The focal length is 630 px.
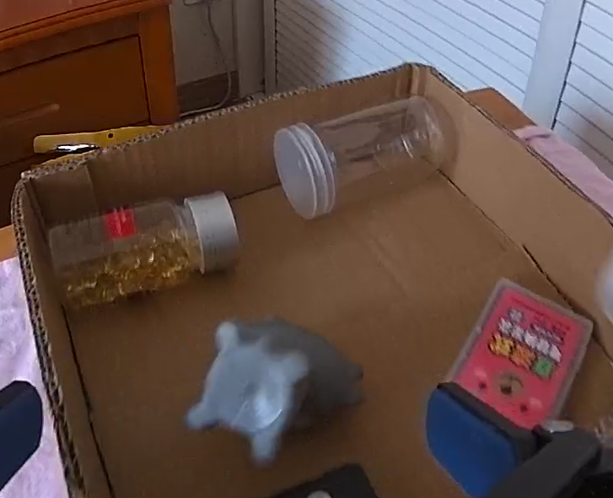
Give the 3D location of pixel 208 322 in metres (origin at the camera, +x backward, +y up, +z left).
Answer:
(-0.312, -0.037, 0.049)

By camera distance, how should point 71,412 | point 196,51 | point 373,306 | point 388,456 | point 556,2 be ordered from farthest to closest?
1. point 196,51
2. point 556,2
3. point 373,306
4. point 388,456
5. point 71,412

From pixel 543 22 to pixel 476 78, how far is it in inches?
7.79

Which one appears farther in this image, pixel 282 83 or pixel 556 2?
pixel 282 83

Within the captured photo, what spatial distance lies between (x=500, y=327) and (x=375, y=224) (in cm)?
10.5

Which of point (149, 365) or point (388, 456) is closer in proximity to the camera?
point (388, 456)

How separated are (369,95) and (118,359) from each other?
0.701 feet

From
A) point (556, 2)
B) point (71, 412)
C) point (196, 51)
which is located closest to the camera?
point (71, 412)

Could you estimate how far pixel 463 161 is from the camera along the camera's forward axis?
37.1cm

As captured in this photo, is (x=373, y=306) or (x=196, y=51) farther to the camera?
(x=196, y=51)

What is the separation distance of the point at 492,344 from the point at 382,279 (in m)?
0.07

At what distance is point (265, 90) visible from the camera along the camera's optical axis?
1.49 metres

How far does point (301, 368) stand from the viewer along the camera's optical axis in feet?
0.76

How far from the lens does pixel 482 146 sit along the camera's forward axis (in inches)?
13.76

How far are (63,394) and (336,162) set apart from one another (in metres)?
0.19

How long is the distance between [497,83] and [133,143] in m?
0.61

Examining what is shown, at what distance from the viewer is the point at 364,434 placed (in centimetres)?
26.8

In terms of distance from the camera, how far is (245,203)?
377mm

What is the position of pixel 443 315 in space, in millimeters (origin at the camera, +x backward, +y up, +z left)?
(-314, -33, -70)

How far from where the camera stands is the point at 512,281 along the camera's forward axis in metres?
0.33

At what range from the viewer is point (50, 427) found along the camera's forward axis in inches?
10.88

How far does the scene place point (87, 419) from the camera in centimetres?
25.8

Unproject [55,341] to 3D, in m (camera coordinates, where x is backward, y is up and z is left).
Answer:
(-0.243, -0.039, 0.103)
